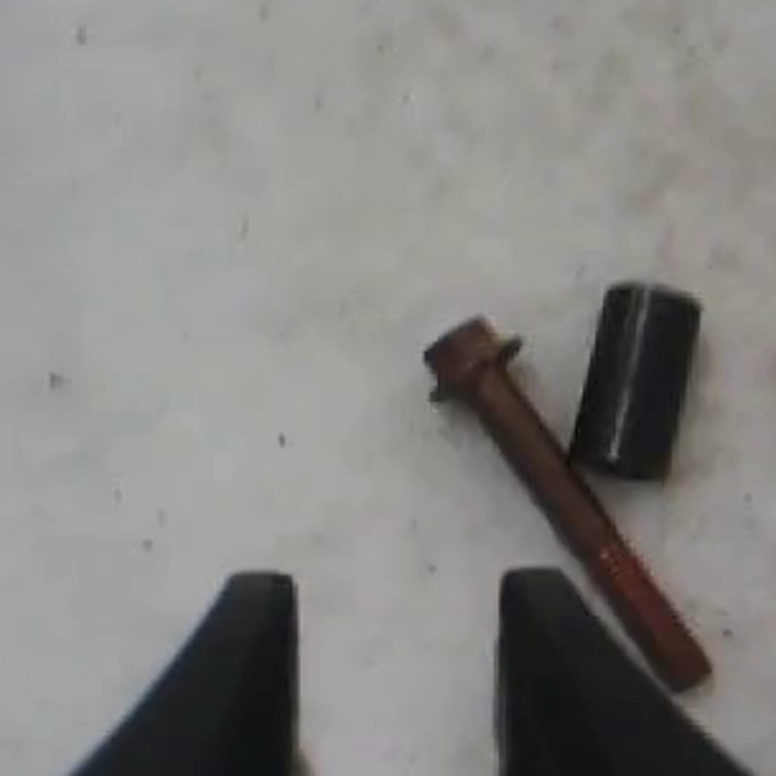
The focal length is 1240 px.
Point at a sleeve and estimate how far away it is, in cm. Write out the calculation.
Location: (634, 382)
Edge pixels: (615, 478), (658, 287)
Size in the image = √((658 − 615)² + (478 − 287)²) = 196 px
True size ≈ 3.5 cm
Distance from the camera = focal length × true size ÷ size in the image = 1240 × 3.5 ÷ 196 = 22.1 cm
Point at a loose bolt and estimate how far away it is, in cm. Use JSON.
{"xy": [566, 507], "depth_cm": 22.0}
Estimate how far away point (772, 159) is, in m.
0.24
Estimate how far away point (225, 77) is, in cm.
26.3
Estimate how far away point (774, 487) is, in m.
0.23
